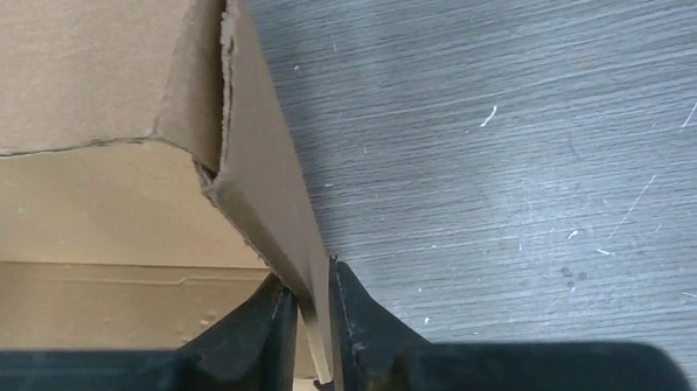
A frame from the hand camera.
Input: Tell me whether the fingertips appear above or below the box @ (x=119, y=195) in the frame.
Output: below
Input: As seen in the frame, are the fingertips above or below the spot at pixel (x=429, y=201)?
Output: below
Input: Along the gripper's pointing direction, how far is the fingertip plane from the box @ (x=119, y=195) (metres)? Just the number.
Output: 0.059
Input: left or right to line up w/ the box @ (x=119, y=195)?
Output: left
